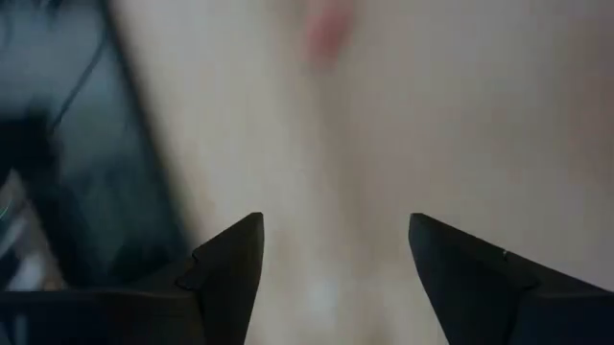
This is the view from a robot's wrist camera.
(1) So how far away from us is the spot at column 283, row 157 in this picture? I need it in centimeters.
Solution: 24.8 centimeters
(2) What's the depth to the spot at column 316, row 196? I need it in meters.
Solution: 0.236 meters
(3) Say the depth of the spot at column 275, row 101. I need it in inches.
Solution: 9.3 inches
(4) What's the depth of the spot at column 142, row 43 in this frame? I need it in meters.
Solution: 0.345 meters
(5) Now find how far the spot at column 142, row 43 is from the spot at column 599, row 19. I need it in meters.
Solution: 0.385 meters
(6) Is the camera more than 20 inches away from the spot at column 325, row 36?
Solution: no
